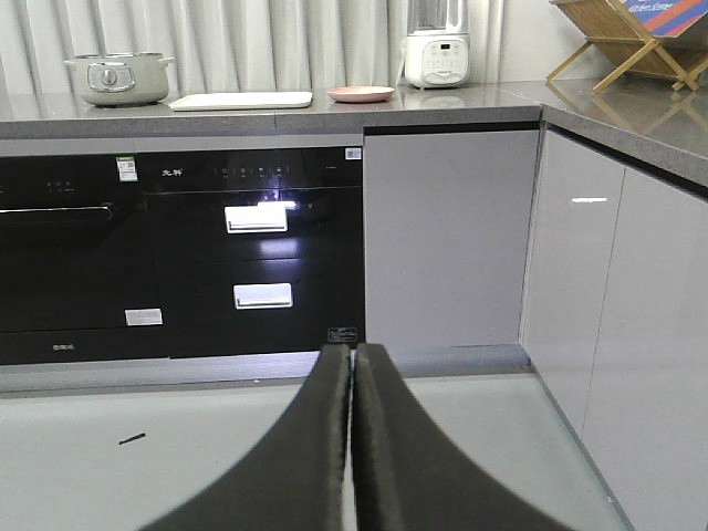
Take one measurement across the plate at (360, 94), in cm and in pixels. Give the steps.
Physical size ≈ 17.4 cm
Endpoints: (329, 94), (391, 94)
Apparent size = 391 - 329 = 62 px
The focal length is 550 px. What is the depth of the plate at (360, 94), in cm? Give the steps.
Distance = focal length * physical size / apparent size = 550 * 17.4 / 62 = 154.4 cm
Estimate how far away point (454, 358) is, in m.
1.696
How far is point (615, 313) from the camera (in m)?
1.073
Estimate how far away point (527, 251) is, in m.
1.559
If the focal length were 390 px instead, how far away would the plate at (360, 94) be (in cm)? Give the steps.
Distance = focal length * physical size / apparent size = 390 * 17.4 / 62 = 109.5 cm
